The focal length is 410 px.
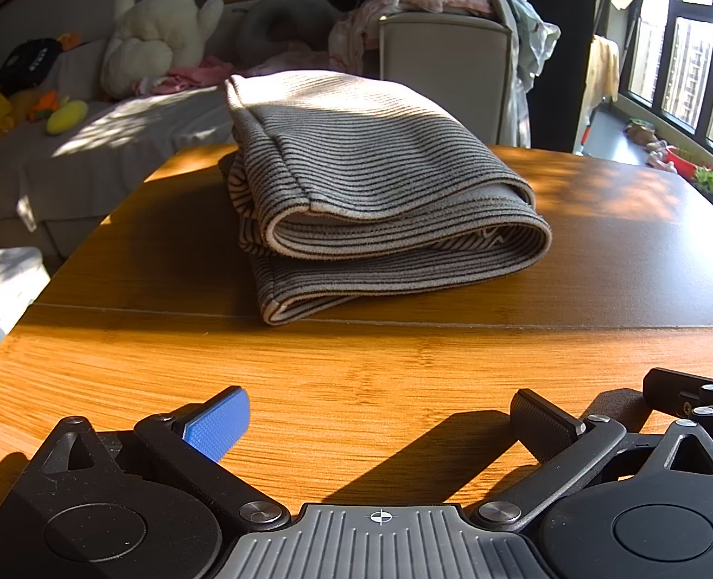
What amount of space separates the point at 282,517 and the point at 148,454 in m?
0.040

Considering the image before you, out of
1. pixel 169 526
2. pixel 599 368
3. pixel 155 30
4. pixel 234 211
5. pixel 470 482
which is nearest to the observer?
pixel 169 526

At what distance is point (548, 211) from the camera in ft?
0.909

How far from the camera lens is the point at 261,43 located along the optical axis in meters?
1.075

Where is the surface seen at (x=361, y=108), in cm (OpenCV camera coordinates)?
(0.2, -11.6, 24.2)

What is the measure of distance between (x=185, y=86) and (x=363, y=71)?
0.632m

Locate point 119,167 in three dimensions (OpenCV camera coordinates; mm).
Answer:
(-579, -297, 837)

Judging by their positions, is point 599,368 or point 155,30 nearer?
point 599,368

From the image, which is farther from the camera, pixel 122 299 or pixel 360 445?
pixel 122 299

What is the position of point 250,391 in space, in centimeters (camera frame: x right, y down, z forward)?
(-4.5, 4.2, 16.3)

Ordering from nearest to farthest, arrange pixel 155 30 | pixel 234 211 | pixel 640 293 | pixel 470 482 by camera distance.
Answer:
pixel 470 482 → pixel 640 293 → pixel 234 211 → pixel 155 30

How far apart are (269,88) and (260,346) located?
18.7 centimetres

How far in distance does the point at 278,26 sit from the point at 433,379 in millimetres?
1276

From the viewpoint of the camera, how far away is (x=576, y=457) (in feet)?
0.237

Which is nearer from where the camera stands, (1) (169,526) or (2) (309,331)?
(1) (169,526)

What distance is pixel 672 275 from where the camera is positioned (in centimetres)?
21.7

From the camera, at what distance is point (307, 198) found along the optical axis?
6.34 inches

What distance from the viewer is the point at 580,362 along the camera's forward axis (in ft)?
0.548

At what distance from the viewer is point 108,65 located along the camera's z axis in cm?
114.7

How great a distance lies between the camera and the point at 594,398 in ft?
0.494

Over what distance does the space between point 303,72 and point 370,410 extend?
25.8cm

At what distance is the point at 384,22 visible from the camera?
618 millimetres

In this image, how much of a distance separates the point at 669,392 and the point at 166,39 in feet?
4.989
